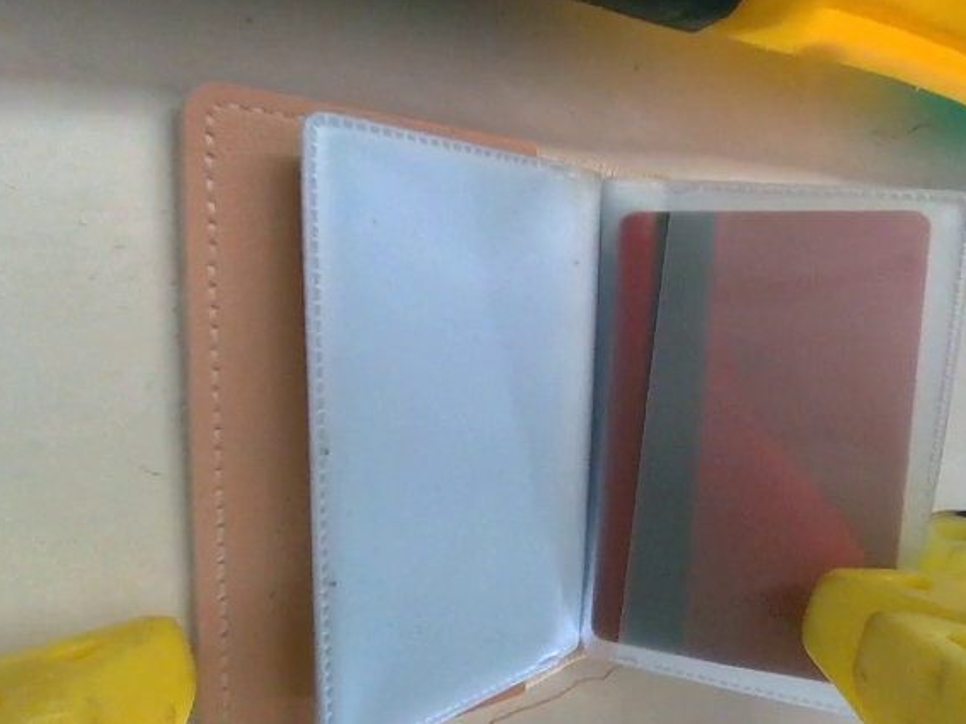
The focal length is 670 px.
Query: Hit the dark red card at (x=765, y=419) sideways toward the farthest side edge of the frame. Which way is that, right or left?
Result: Left
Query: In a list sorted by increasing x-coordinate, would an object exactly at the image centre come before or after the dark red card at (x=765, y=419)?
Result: Before
